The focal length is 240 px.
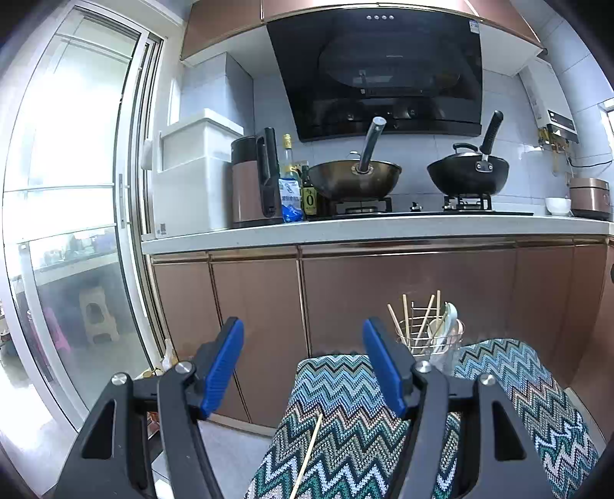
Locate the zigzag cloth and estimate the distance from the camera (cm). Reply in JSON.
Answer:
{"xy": [344, 415], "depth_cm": 36.1}

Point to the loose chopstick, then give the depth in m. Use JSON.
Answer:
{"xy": [306, 460], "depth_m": 0.264}

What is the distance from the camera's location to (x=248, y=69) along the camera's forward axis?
0.912 meters

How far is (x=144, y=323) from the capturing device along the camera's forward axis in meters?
0.799

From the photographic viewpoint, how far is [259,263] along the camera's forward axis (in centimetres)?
57.9

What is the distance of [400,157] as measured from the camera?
3.128ft

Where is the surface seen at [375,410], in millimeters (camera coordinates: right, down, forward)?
(133, 285, 361)

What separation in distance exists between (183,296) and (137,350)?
0.432 metres

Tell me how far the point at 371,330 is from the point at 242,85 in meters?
1.246

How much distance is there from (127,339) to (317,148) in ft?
3.953

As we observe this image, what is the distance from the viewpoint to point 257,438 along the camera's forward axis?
2.456ft

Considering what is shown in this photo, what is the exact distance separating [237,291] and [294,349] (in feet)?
0.723

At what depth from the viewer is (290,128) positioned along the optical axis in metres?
1.045

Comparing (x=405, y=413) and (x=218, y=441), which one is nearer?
(x=405, y=413)

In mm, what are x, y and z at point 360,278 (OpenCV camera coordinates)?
(128, 45, 525)

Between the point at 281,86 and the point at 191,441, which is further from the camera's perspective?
the point at 281,86

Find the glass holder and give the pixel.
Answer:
(441,341)

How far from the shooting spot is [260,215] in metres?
0.608

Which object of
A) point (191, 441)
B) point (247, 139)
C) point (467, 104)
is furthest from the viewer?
point (467, 104)

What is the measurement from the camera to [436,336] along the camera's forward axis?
1.324ft
